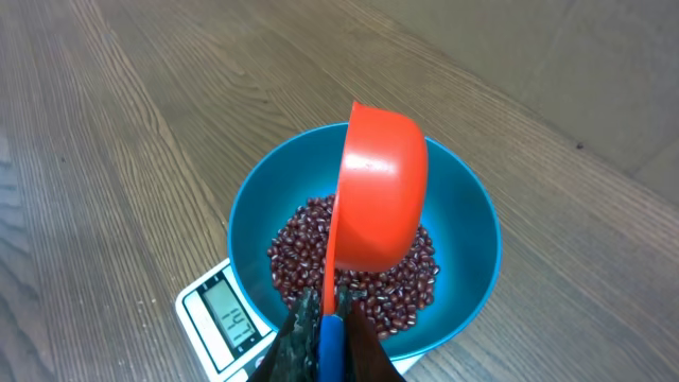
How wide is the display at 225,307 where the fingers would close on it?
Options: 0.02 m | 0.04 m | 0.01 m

0.02 m

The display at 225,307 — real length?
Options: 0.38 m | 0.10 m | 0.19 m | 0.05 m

0.05 m

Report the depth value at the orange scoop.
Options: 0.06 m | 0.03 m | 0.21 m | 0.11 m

0.11 m

